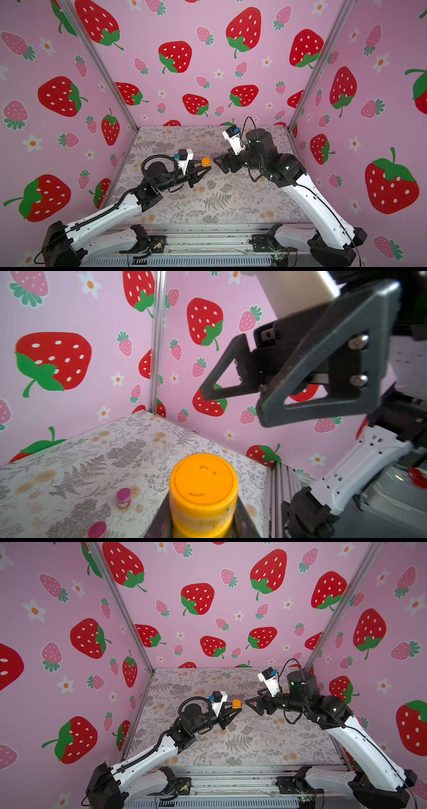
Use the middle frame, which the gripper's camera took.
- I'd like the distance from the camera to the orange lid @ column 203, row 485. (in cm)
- 6.6 centimetres
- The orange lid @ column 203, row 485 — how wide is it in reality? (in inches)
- 1.2 inches
